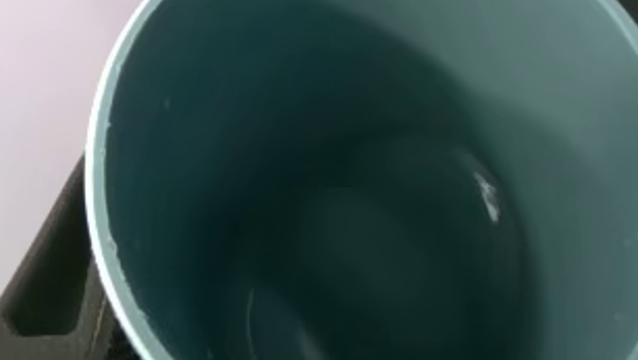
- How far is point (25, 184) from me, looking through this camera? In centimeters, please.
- 38.1 centimeters
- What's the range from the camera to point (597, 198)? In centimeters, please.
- 9.4 centimeters
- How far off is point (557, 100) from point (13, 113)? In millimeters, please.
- 344 millimeters
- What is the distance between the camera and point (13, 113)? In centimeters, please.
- 37.1 centimeters
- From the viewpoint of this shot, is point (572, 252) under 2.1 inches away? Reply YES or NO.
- NO
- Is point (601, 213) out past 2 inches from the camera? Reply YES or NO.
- YES
